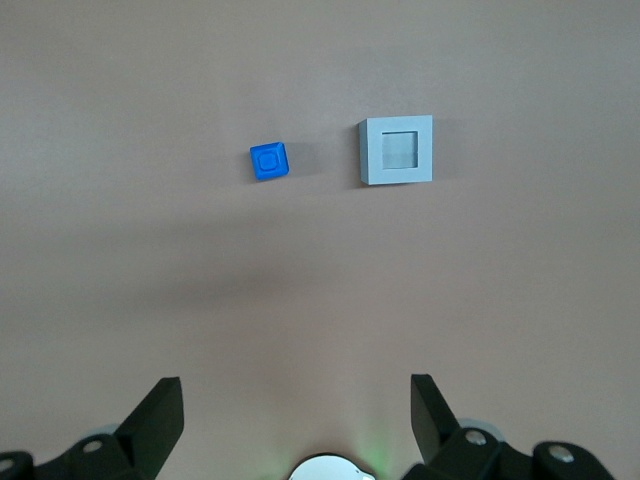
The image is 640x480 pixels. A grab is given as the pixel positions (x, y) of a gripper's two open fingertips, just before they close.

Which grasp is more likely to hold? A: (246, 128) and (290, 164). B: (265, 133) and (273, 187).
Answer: B

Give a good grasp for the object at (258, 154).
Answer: [[248, 164], [294, 156]]

